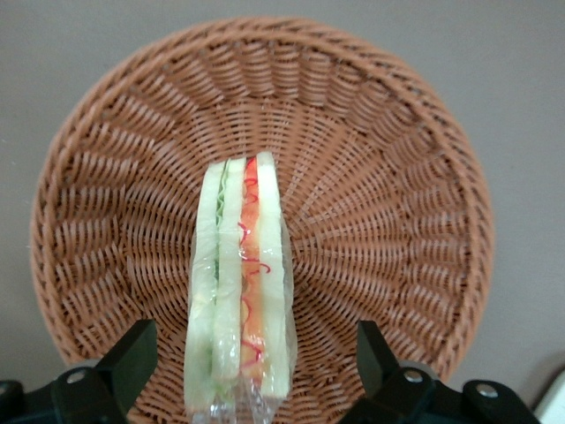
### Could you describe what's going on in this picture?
A packaged white-bread sandwich lies in a round, woven brown basket on a plain grey surface. Two black gripper fingers reach in from the bottom edge, one on each side of the sandwich. Part of a pale object shows at the lower right corner.

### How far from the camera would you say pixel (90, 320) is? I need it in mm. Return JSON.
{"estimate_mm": 235}

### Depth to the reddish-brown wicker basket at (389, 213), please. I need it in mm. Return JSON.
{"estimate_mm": 254}

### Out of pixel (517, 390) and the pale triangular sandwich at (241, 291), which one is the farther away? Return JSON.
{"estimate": "pixel (517, 390)"}

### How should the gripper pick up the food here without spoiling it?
Grip it gently by its sides, since the soft bread could easily be squashed.

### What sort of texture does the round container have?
A woven wicker texture

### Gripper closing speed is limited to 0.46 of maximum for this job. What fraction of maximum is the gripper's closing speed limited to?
0.46 of maximum

